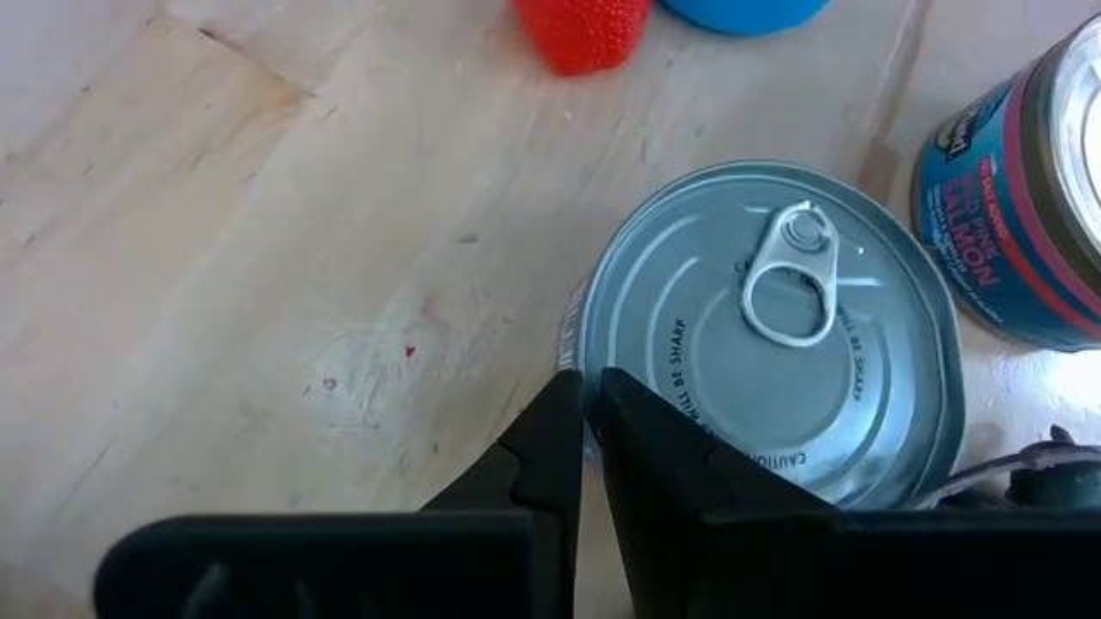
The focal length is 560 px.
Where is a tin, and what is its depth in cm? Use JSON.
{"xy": [762, 300], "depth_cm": 12.6}
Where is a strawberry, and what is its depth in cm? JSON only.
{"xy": [587, 31], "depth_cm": 14.1}
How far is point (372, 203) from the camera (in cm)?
14.1
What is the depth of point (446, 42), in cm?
15.2
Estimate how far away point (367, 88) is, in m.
0.146
